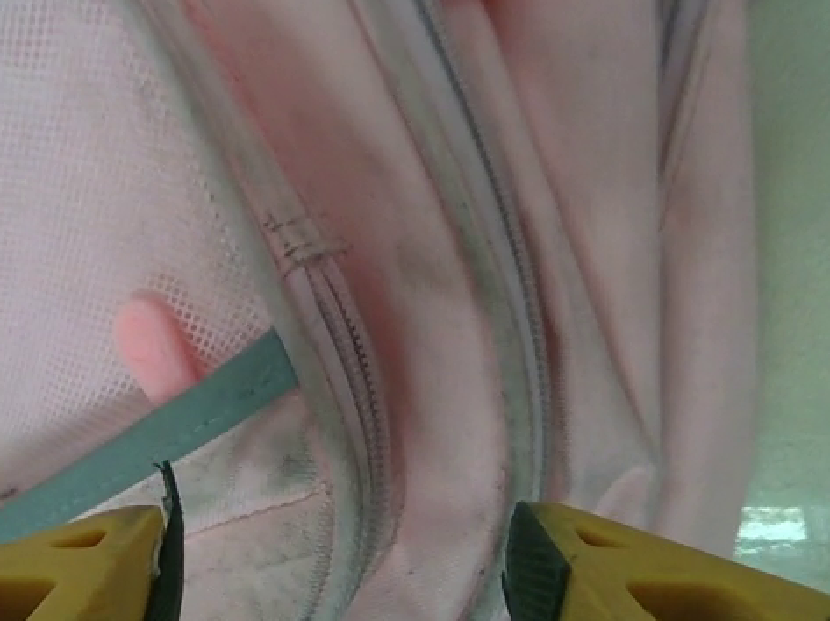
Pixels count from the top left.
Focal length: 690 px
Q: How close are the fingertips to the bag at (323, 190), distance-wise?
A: 6.2 centimetres.
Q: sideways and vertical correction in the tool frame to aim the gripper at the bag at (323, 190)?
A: Left 0.4 centimetres, up 3.1 centimetres.
